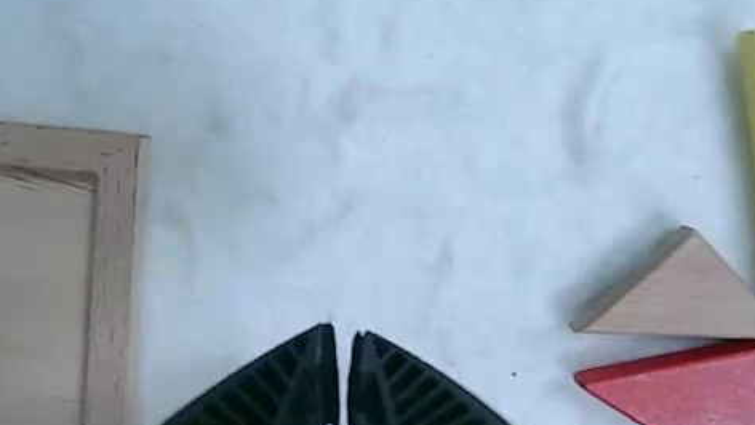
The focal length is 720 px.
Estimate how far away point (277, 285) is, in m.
0.173
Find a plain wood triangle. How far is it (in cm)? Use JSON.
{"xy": [685, 291], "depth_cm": 15.6}
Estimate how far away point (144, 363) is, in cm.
17.8
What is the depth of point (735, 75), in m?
0.157
